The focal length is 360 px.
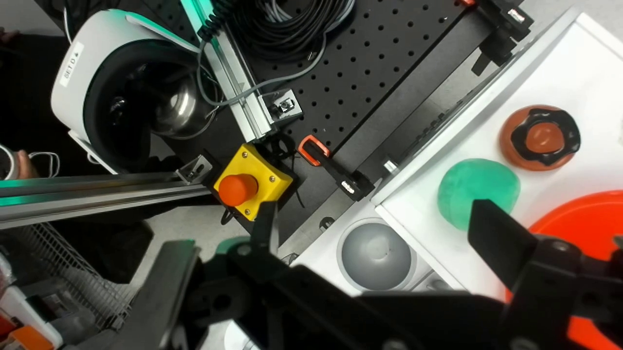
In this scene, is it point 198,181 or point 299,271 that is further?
point 198,181

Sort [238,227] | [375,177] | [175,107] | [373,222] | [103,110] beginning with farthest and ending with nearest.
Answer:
[238,227] → [373,222] → [375,177] → [175,107] → [103,110]

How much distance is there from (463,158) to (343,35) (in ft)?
0.75

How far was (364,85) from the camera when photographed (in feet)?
1.51

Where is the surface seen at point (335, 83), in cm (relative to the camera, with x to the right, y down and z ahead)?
(3.3, -12.1, 47.1)

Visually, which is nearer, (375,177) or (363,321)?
(363,321)

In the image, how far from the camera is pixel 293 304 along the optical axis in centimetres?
8.6

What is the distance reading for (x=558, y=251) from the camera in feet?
0.38

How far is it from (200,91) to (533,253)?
1.500 feet

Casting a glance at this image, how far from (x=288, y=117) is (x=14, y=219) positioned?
0.30 m

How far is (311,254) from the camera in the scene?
79.6cm

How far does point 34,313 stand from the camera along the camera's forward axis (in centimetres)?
119.7

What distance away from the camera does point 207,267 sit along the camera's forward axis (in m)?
0.11

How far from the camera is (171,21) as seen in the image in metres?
0.52

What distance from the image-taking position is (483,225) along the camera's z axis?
0.15 metres

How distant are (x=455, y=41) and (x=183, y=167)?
0.40 m

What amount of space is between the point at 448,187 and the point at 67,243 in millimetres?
1634

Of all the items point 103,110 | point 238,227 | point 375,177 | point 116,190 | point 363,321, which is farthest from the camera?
point 238,227

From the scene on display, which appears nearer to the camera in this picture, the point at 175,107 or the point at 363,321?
the point at 363,321

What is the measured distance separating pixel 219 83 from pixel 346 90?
6.59 inches

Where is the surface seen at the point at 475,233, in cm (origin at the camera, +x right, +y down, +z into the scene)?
(7.3, 2.6, 15.9)

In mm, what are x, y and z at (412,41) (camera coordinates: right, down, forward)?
(126, -166, 444)

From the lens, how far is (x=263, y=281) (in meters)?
0.10
